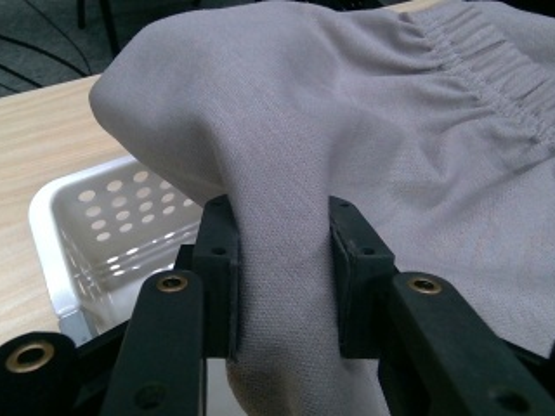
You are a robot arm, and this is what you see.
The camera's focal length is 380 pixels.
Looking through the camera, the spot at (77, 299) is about 15.2 centimetres away.
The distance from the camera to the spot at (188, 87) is 9.7 centimetres.
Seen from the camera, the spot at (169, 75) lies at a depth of 10.1 centimetres.
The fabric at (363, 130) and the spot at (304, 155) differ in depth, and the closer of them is the spot at (304, 155).
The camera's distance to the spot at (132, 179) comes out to 20.1 centimetres.
